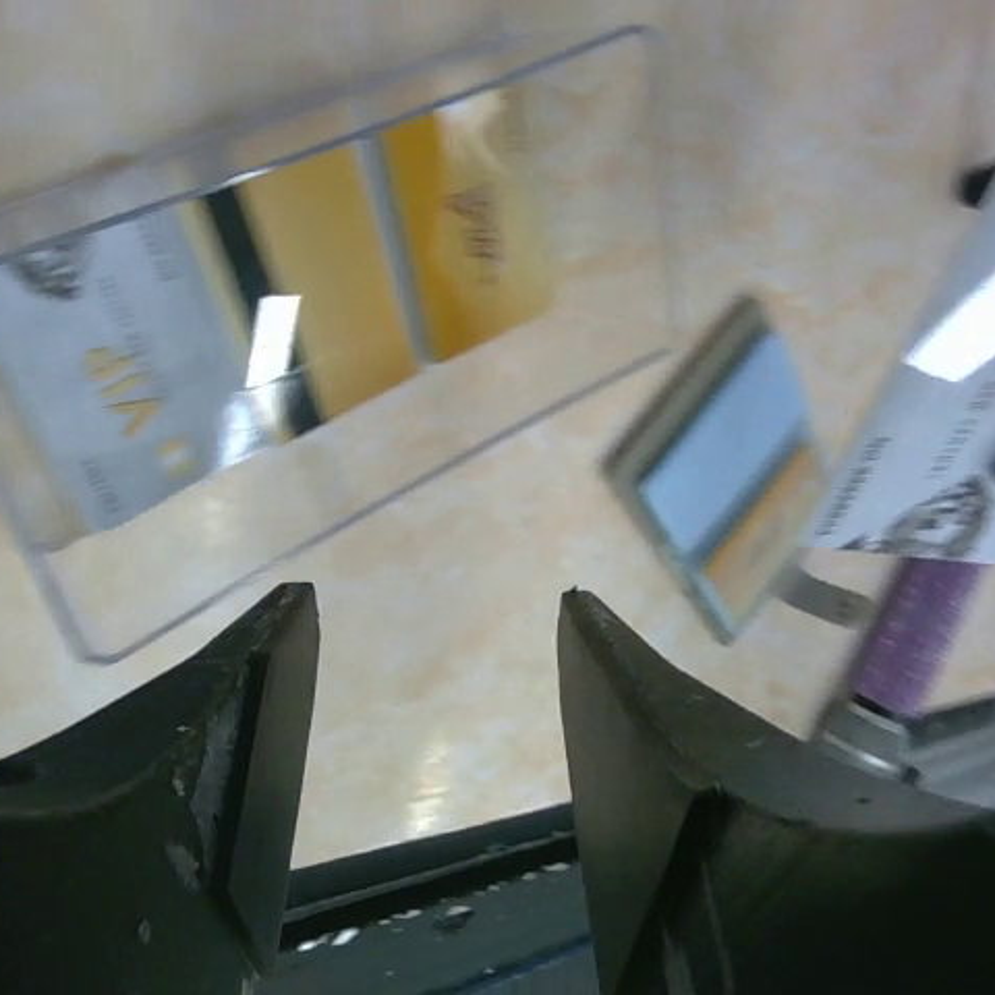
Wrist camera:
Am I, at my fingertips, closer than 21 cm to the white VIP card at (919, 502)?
yes
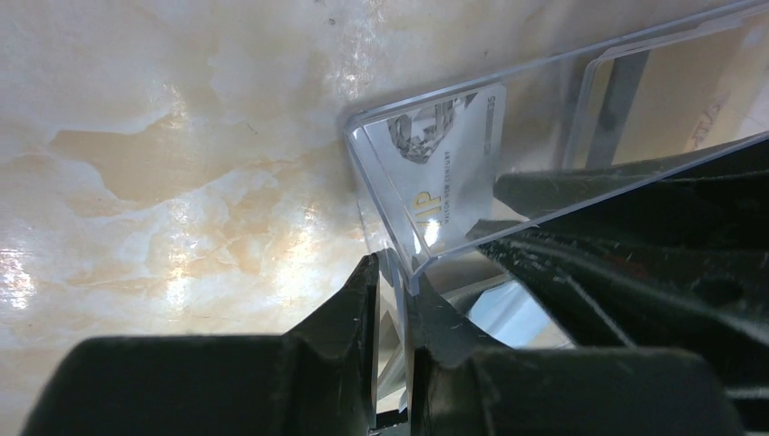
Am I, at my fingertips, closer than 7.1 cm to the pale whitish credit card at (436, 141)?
yes
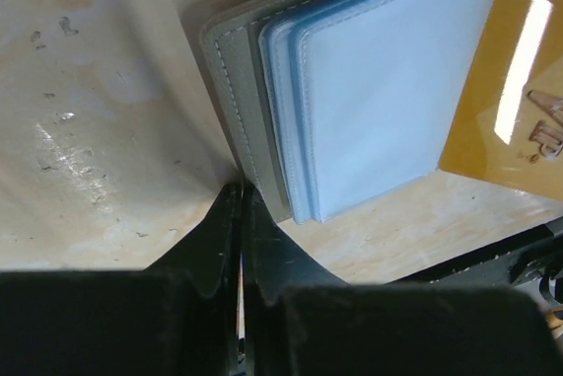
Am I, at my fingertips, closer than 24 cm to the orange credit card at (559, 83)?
yes
